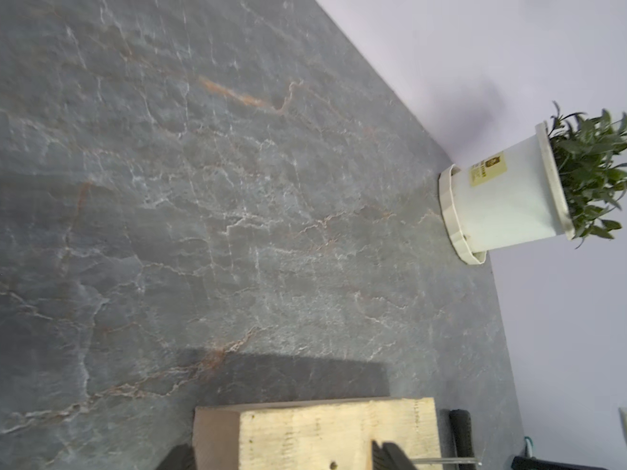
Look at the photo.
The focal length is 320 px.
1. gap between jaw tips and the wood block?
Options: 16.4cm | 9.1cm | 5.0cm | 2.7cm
5.0cm
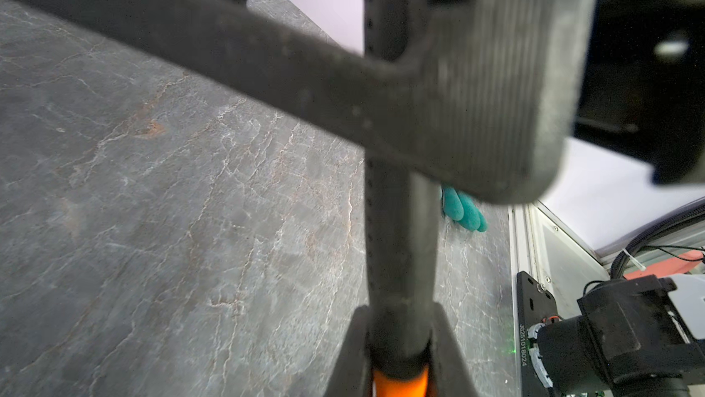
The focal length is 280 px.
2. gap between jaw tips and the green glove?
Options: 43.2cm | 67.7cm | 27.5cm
27.5cm
